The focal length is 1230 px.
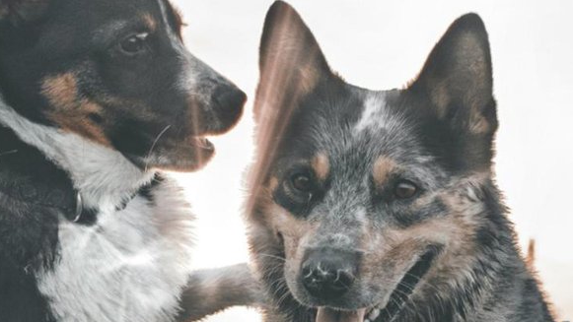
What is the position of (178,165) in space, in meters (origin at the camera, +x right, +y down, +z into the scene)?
(-0.41, 0.02, 4.62)

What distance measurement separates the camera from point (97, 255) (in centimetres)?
459

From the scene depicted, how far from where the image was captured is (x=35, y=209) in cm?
455

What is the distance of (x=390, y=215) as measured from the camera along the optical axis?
4.24 metres

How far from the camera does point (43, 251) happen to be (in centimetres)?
450

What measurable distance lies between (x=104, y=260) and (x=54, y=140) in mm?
489

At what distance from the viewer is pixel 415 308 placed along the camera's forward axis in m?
4.38

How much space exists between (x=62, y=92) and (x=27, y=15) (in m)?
0.34

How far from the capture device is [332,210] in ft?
13.8

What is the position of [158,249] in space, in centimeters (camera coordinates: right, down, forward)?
(-50, 34, 475)

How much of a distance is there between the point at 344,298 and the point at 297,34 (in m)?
1.02

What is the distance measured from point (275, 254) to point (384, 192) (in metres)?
0.46

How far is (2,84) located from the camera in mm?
4620

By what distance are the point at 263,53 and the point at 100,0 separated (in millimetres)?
803

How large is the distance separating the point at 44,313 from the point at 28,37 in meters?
1.06

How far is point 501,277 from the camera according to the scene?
4428 mm

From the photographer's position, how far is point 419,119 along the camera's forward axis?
446cm

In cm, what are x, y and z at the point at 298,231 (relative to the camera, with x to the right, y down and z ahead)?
(4, 24, 421)
